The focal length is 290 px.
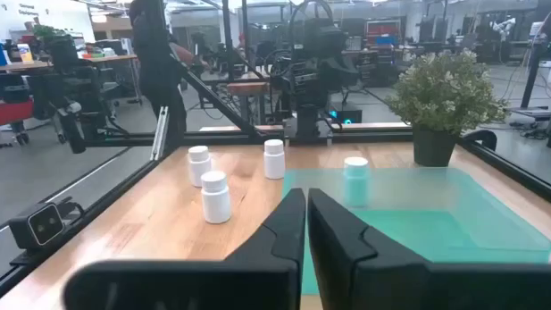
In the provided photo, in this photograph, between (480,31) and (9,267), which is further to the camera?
(480,31)

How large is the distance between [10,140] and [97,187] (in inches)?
145.39

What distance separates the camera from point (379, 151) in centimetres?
68.4

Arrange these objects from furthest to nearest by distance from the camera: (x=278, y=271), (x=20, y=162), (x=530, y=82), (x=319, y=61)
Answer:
1. (x=530, y=82)
2. (x=20, y=162)
3. (x=319, y=61)
4. (x=278, y=271)

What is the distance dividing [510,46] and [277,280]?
5082mm

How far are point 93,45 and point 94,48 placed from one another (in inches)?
1.83

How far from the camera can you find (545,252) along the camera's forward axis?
0.25m

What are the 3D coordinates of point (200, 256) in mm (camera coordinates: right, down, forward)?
(-93, 126, 360)

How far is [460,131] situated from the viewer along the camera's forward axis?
50.6 cm

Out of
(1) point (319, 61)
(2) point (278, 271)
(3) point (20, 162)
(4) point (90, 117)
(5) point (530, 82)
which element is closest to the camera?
(2) point (278, 271)

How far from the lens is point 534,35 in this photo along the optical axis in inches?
138.04

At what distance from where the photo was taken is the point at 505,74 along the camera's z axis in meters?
3.86

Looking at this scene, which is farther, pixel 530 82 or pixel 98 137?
pixel 530 82

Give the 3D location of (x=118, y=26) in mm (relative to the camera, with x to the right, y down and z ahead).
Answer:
(-2244, -1835, 4158)

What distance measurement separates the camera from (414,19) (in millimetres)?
3821

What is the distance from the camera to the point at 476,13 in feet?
12.26

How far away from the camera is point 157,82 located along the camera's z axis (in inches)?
29.04

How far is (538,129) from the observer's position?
11.200ft

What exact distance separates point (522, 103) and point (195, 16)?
417.3 cm

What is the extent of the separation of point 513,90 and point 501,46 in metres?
0.62

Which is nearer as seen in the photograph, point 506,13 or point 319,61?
point 319,61

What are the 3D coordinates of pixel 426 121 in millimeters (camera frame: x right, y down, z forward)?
(268, -60, 515)

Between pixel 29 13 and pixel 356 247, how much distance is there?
183.58 inches
